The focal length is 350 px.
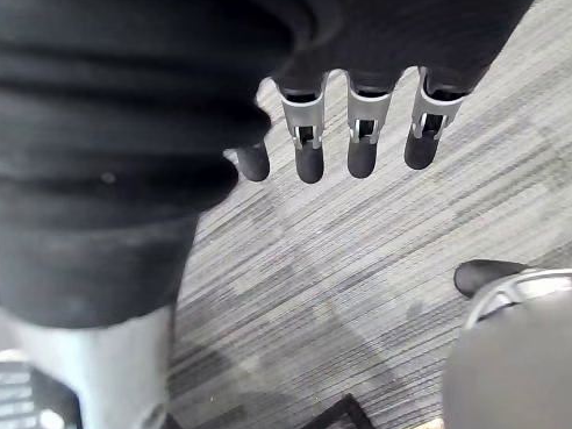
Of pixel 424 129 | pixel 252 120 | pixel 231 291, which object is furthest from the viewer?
pixel 231 291

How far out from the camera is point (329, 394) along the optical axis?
1.939 feet

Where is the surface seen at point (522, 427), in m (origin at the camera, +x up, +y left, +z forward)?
(-0.090, -0.101, 0.140)

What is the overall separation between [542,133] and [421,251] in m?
0.261

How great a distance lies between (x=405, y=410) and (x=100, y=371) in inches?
23.39

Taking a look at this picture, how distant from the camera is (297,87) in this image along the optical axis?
118 mm

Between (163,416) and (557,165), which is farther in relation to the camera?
(557,165)

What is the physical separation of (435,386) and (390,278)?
0.588 ft

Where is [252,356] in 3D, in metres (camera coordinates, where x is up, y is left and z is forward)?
(-0.272, 0.063, 0.668)

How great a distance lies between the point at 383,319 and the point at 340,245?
0.487ft

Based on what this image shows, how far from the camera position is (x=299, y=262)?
66.9 centimetres

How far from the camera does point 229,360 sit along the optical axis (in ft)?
2.254

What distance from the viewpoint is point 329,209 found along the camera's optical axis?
665 millimetres

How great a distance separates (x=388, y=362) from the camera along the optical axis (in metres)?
0.562

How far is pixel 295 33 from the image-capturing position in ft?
0.205

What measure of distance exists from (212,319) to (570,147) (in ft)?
2.281

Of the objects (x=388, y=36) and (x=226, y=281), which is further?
(x=226, y=281)

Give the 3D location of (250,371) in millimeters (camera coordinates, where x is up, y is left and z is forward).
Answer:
(-300, 67, 663)

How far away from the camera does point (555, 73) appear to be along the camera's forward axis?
0.550 m

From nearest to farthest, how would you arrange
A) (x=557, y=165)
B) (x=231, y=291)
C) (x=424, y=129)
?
(x=424, y=129) < (x=557, y=165) < (x=231, y=291)

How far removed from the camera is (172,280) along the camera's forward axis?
0.068m

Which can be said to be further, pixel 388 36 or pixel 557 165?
pixel 557 165
